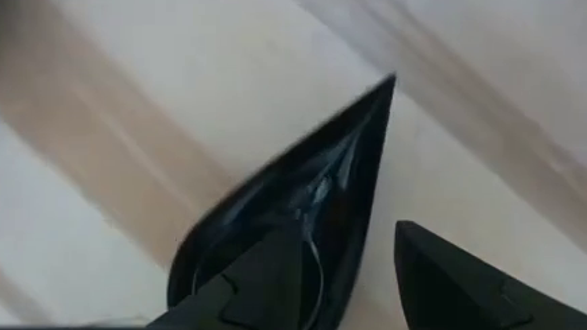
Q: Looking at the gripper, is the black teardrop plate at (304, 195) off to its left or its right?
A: Left, I think.
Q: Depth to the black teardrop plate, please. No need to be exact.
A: Its depth is about 5 in.
